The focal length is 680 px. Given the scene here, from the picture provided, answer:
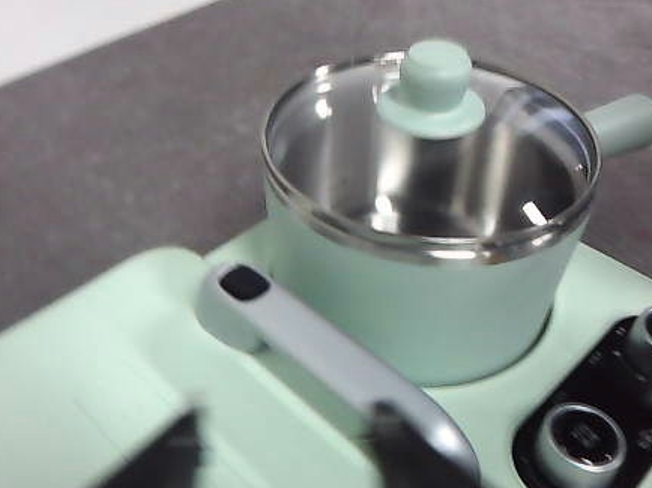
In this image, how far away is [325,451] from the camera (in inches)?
10.58

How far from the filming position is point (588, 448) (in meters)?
0.295

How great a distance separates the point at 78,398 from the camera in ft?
0.937

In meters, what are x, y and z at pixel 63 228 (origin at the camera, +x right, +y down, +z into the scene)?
(-0.196, -0.011, 0.503)

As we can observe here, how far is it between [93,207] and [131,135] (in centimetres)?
10.0

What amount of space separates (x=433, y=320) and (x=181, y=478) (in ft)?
0.692

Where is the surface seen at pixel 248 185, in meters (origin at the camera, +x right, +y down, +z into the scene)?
(-0.062, -0.047, 0.549)

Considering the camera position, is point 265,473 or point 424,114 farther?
point 424,114

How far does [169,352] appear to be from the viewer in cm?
30.5

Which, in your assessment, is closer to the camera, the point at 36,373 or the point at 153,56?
the point at 36,373

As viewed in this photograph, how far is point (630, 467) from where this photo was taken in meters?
0.309

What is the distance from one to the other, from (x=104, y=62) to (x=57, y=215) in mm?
243

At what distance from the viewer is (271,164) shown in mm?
311

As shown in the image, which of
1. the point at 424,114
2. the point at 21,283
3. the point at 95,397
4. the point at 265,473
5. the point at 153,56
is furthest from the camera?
the point at 153,56

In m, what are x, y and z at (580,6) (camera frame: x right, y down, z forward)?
(0.291, -0.272, 0.811)

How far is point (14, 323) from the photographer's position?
431 mm

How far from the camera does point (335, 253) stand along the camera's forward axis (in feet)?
0.975

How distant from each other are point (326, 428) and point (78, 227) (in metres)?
0.307

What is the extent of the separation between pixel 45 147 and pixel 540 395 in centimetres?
44.8

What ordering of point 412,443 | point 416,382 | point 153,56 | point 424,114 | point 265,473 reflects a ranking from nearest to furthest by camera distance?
point 412,443 → point 265,473 → point 424,114 → point 416,382 → point 153,56

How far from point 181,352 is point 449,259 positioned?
0.126 metres

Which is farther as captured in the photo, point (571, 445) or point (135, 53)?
point (135, 53)

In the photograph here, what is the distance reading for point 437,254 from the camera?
27.9 centimetres
